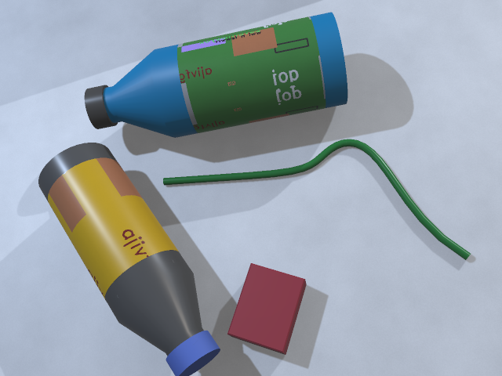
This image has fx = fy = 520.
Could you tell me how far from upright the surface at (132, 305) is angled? approx. 57 degrees
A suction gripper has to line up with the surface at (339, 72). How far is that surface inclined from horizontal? approx. 50 degrees
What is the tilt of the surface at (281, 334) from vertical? approx. 90 degrees
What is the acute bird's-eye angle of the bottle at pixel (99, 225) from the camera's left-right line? approx. 54 degrees
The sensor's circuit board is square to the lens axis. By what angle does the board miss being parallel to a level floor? approx. 23 degrees
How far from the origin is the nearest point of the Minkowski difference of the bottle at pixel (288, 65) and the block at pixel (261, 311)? approx. 99 millimetres
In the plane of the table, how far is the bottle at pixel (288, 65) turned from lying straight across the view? approx. 8 degrees
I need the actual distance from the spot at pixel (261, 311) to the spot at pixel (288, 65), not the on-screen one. approx. 157 millimetres
